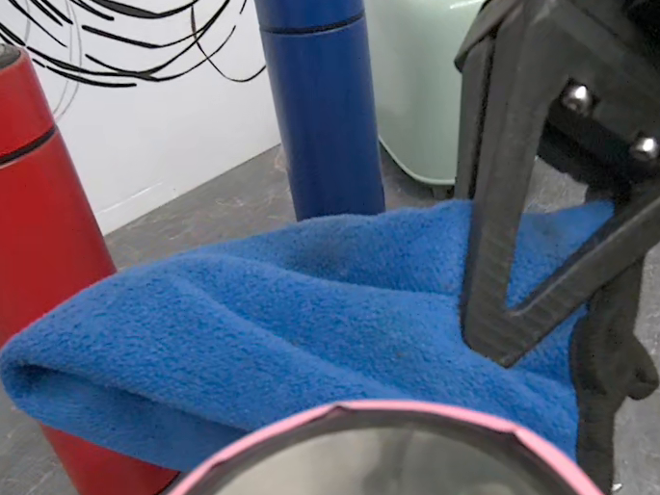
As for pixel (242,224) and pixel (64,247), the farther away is pixel (242,224).
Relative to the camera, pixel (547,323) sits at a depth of 162 mm.
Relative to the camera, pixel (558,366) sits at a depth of 161 mm.
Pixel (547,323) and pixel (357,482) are 101 mm apart.
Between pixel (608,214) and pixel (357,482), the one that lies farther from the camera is pixel (608,214).
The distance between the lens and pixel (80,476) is 360 mm.
